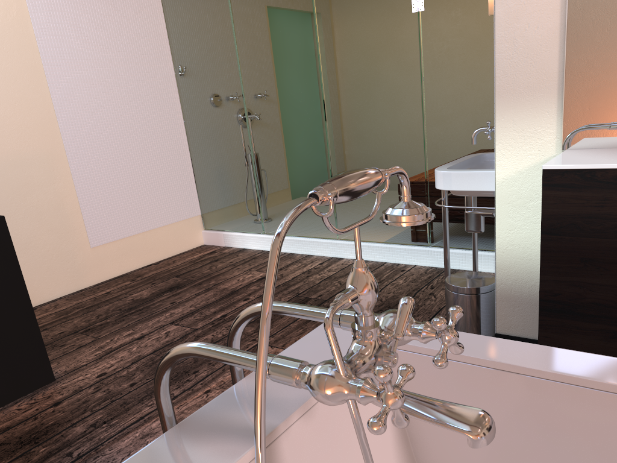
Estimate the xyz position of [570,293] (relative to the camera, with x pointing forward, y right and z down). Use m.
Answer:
(1.63, 0.80, 0.13)

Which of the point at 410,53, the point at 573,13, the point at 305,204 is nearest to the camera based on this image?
the point at 305,204

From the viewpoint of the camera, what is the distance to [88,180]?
3.66 m

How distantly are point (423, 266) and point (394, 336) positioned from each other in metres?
2.90

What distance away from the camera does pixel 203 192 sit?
4.43 m

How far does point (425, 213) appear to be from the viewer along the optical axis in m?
0.67

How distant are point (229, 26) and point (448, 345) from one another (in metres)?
3.65

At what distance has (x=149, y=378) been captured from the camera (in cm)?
235

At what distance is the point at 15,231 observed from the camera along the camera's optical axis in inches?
129

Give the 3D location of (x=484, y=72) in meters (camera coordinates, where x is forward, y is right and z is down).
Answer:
(2.92, 0.96, -0.98)

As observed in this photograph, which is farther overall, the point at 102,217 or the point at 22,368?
the point at 102,217

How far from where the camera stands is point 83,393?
2279mm

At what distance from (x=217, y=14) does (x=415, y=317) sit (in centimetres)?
260

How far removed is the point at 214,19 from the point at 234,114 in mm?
671

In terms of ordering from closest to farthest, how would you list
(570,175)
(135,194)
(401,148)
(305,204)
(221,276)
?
(305,204) → (570,175) → (401,148) → (221,276) → (135,194)

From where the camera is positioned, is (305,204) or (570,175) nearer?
(305,204)

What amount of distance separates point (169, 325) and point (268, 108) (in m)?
1.74

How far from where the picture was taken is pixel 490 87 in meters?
2.92

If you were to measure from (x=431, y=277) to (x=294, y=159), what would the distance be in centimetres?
130

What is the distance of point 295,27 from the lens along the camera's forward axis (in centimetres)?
350

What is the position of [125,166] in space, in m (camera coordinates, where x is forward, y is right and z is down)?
(3.89, -1.33, -0.63)

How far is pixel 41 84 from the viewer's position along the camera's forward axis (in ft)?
11.0

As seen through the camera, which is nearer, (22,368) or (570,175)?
(570,175)
